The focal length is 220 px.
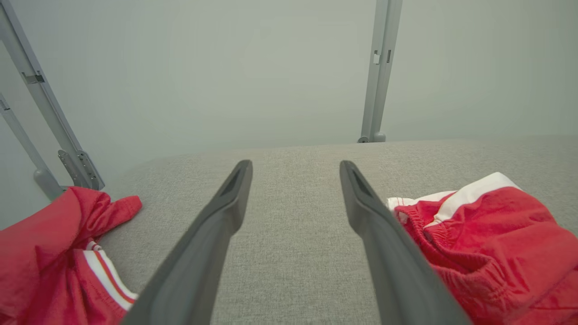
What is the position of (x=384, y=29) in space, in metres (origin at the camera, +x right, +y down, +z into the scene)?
(0.259, -0.340, 0.584)

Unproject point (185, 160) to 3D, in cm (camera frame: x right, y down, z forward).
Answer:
(-18.9, 0.9, 40.4)

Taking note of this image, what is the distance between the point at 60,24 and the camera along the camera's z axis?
0.55m

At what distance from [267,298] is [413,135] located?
28.97 inches

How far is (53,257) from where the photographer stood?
16.7 centimetres

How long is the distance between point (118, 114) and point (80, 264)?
0.64 meters

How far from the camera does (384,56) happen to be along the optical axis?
0.62 meters

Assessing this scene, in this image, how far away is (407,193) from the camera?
0.28m

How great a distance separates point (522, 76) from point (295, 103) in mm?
701

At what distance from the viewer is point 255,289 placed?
0.19 m

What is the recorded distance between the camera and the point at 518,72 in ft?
2.09

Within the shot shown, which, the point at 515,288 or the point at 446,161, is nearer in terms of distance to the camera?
the point at 515,288

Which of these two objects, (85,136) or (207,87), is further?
(85,136)

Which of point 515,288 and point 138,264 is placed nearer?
point 515,288

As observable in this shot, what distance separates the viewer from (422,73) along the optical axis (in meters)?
0.64

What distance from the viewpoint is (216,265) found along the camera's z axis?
0.07 meters

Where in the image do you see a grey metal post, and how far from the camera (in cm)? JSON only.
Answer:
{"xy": [379, 71], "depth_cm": 63.9}

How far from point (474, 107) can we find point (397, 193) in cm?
64.5
